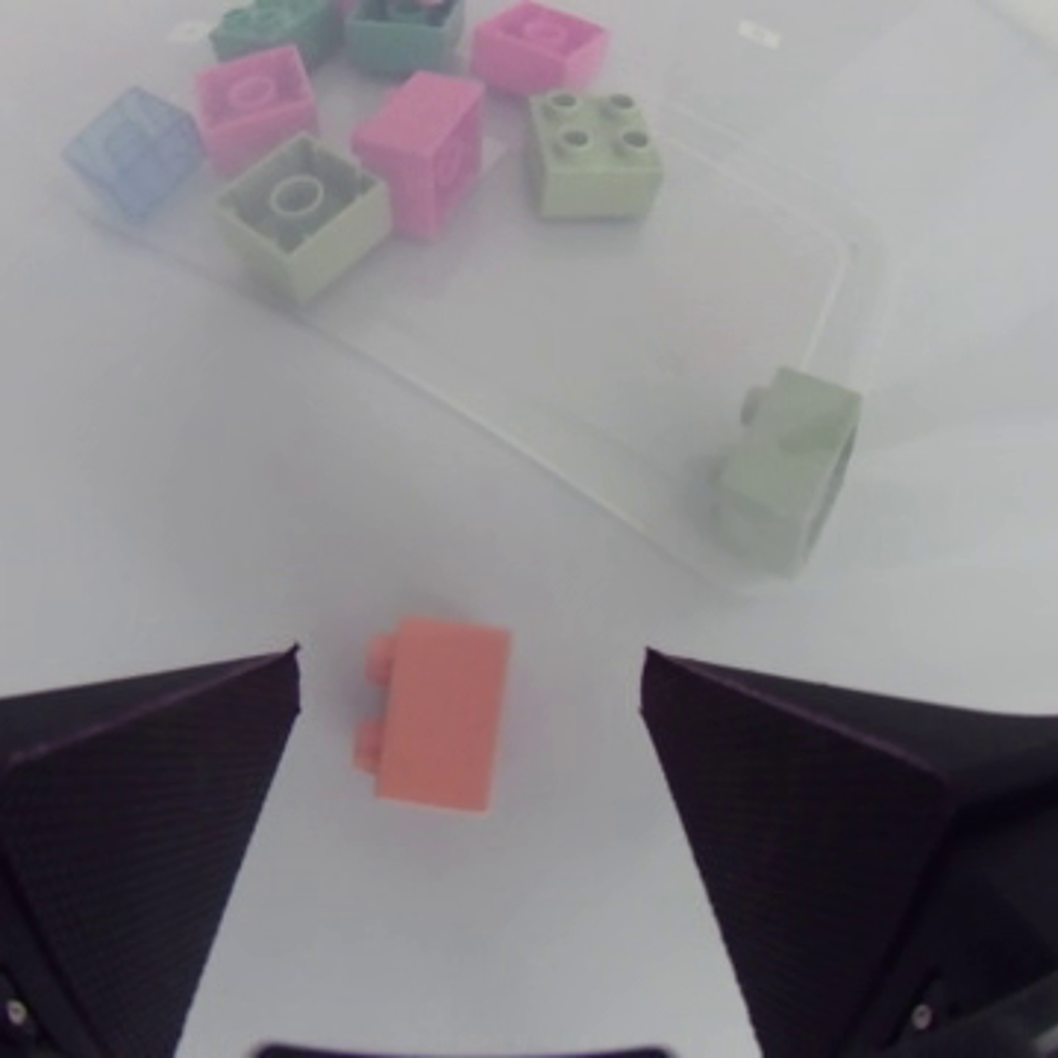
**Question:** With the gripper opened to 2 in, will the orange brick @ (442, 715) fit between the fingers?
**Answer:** yes

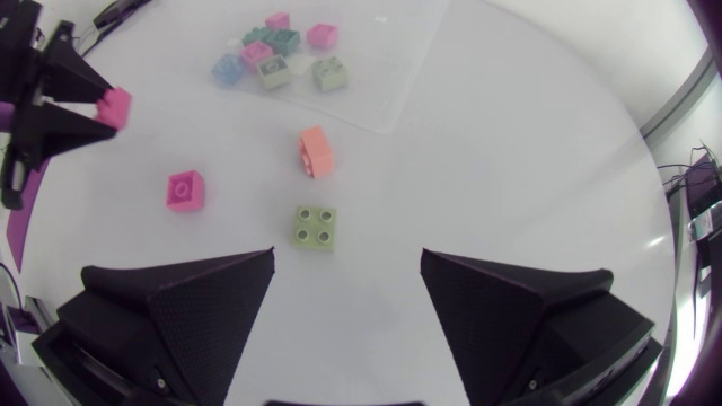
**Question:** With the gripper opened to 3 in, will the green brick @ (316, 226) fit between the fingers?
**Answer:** yes

